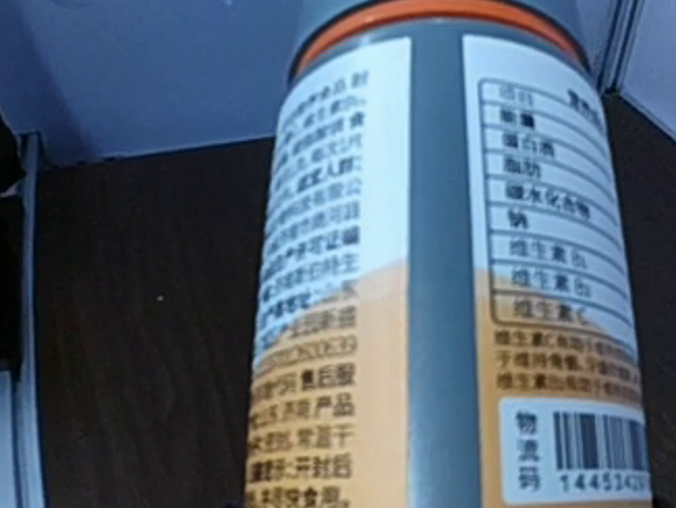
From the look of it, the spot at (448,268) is 73 millimetres from the camera.
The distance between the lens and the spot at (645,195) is 673 millimetres.
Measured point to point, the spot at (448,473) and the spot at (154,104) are 716 millimetres apart.
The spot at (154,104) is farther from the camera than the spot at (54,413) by 276 millimetres.
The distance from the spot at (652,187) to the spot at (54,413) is 600 millimetres.
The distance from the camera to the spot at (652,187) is 686 millimetres.
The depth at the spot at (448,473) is 65 millimetres.
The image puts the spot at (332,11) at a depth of 97 millimetres.
